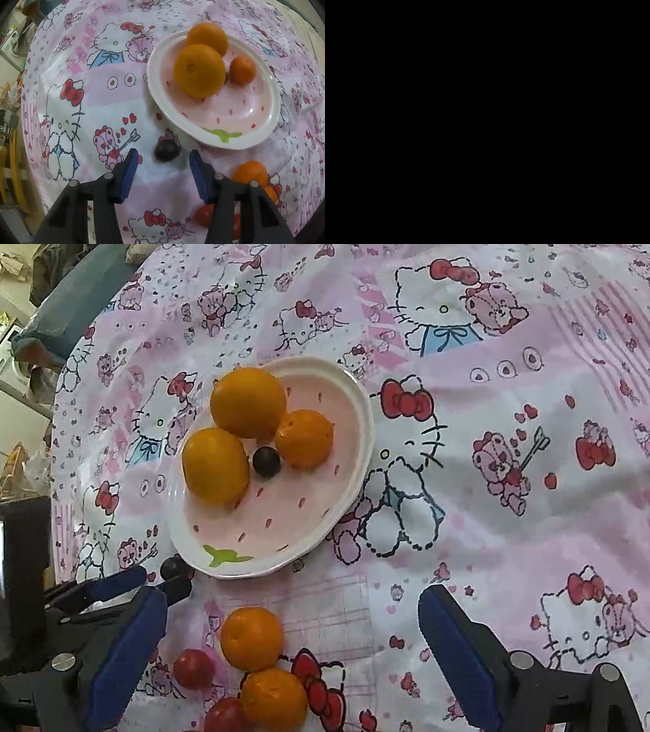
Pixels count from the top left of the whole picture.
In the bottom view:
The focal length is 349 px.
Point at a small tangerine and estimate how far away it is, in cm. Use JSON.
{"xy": [304, 438], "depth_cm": 24.7}
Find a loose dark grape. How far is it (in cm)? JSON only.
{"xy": [174, 569], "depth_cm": 28.4}
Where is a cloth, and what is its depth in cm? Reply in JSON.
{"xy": [531, 402], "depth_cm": 17.7}
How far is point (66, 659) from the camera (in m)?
0.068
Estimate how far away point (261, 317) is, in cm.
36.7
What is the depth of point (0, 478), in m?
1.594
